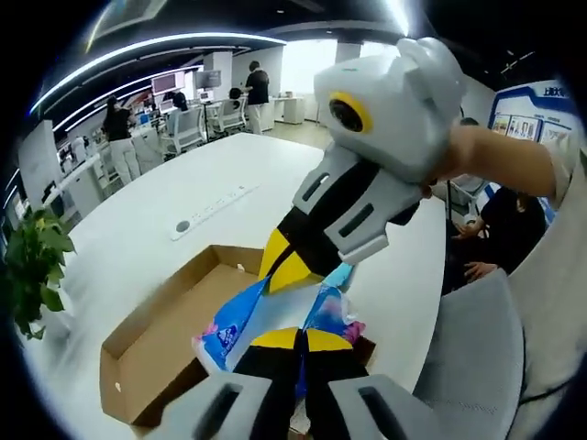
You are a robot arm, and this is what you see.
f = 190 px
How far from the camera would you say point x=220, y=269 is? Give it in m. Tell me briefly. Around 0.315 meters.
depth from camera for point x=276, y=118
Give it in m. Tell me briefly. Maybe 3.851 meters.
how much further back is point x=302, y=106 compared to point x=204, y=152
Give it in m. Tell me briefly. Point x=302, y=106 sits 2.922 meters further back.
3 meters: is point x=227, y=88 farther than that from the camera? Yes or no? Yes.
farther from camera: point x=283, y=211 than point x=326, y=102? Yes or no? Yes.
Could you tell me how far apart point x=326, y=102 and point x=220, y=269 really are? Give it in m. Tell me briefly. I get 0.305 meters.
